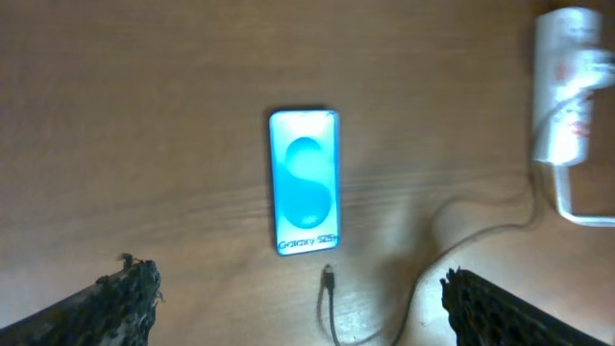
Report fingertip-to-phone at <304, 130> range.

25cm

